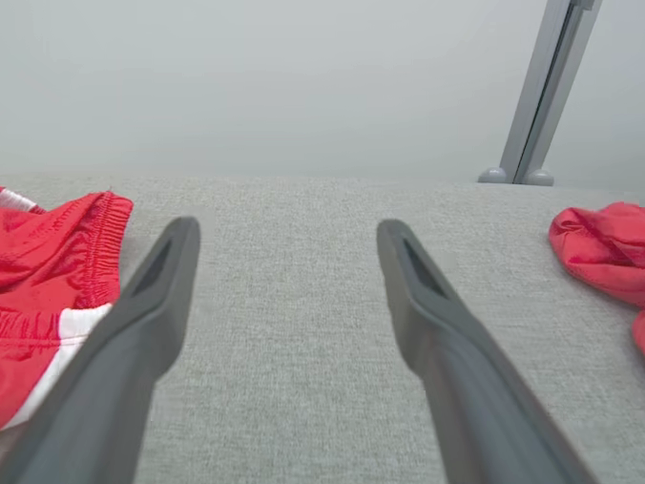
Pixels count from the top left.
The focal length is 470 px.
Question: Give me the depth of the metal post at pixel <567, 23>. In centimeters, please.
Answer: 58.6 centimetres

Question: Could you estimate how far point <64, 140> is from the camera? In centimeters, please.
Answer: 67.2 centimetres

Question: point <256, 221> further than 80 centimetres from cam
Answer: no

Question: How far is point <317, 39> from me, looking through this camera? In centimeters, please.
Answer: 58.4 centimetres

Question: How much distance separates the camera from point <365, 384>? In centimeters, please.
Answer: 21.6 centimetres

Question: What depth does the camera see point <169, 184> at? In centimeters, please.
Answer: 36.8 centimetres

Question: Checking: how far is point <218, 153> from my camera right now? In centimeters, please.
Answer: 68.3 centimetres

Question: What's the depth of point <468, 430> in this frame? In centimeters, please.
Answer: 6.6 centimetres

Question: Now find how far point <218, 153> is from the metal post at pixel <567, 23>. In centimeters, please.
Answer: 50.6 centimetres

